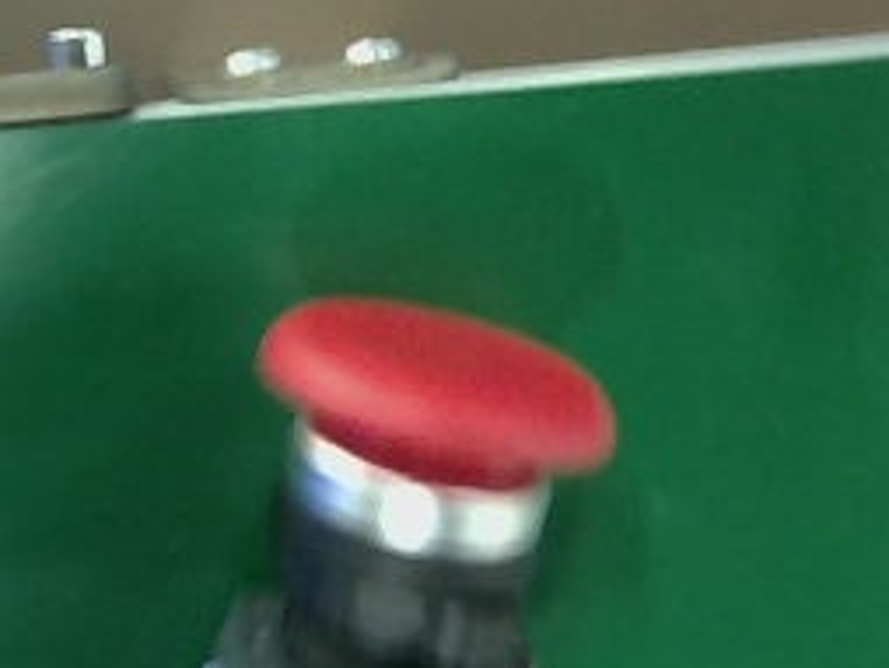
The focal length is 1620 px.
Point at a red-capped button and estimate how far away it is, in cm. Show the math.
Location: (439, 396)
Opposite edges: (270, 332), (604, 457)
Span in the image = √((604 − 270)² + (457 − 332)²) = 357 px
Actual span ≈ 4.5 cm
Depth = focal length × actual span / span in the image = 1620 × 4.5 / 357 = 20.4 cm
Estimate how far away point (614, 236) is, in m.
0.223
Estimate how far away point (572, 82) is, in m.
0.221
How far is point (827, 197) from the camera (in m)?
0.222
